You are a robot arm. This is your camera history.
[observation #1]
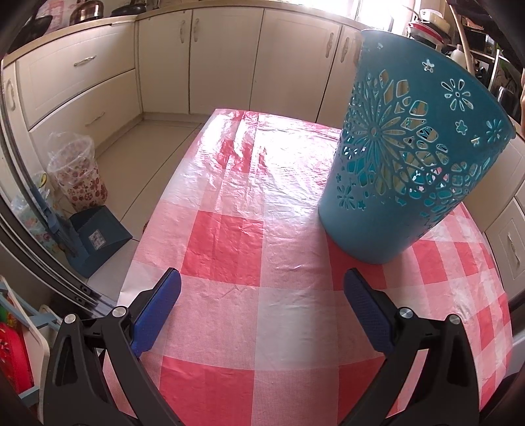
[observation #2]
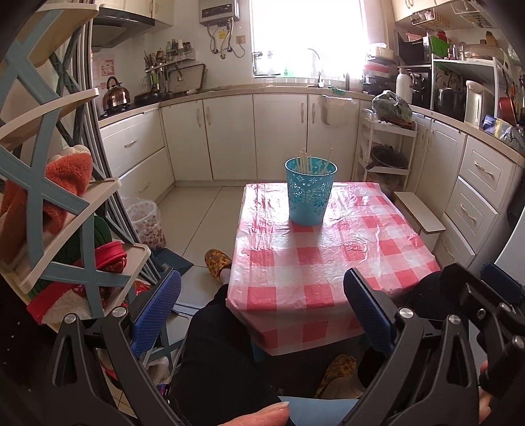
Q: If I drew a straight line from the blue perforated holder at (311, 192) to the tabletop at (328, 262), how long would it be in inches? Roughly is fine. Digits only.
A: 7
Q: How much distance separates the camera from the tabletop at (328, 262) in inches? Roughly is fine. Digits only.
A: 17
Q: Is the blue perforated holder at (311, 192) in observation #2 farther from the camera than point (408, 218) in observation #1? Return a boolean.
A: True
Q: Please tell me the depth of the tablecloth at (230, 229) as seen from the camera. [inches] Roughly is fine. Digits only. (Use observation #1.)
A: 6
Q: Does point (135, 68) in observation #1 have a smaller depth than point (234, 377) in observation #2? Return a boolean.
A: False
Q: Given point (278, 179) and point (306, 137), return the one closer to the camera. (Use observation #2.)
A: point (306, 137)
